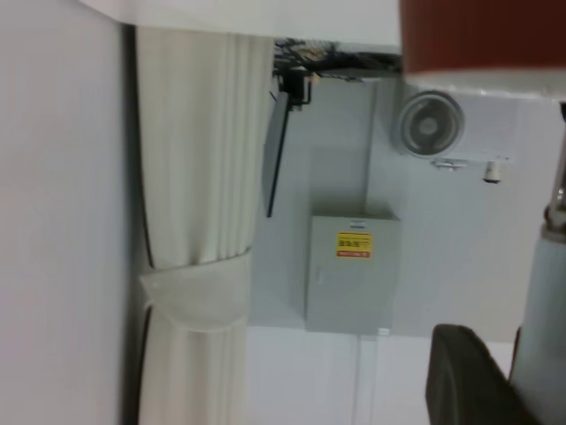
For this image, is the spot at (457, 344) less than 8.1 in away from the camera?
Yes.

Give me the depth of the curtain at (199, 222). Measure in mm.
733

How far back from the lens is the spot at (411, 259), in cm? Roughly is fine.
314

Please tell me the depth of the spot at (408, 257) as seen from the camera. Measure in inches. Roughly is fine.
124

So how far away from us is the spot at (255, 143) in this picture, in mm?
766

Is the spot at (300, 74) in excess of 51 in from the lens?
Yes.

